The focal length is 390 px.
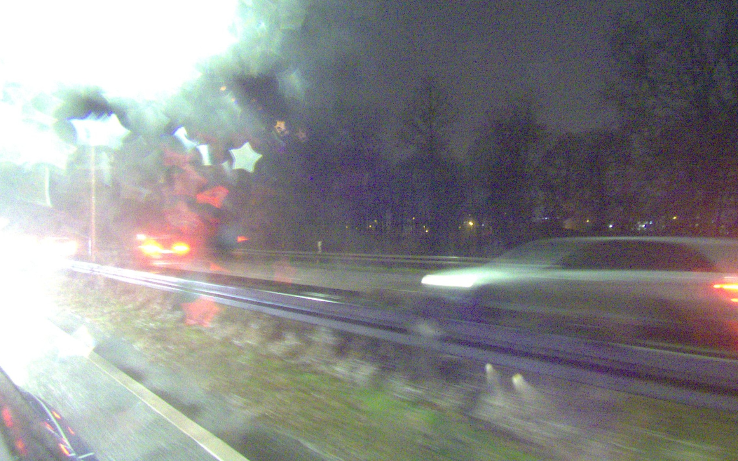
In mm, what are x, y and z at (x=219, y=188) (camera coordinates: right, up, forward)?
(-25189, 6816, 64798)

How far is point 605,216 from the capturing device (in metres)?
35.5

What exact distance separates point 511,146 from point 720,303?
27.0 meters

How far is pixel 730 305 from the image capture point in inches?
173

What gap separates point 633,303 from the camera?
4.93 meters

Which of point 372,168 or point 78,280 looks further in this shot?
point 372,168

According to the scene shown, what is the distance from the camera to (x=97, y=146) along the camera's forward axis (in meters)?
11.3

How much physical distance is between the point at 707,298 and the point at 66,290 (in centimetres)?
1323

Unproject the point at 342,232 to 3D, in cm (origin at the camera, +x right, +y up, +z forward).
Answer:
(-181, -15, 2638)

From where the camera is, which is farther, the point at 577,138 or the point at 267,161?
the point at 267,161

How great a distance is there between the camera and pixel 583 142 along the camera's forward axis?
26620 mm

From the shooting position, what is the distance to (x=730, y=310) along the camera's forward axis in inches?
172

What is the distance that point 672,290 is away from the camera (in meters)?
4.71

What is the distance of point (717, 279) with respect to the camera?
176 inches

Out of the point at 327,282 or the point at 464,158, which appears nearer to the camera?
the point at 327,282

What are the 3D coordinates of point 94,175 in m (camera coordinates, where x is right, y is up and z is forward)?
(-8.01, 1.55, 11.16)

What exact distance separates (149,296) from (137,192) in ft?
126

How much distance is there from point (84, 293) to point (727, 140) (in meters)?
27.2

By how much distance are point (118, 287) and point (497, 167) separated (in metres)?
25.3

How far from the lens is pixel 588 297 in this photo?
5.24m

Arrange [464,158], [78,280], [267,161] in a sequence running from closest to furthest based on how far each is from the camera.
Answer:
[78,280] → [464,158] → [267,161]

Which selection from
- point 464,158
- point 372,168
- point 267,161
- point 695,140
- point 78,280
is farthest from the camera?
point 267,161

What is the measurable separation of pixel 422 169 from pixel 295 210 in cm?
1979
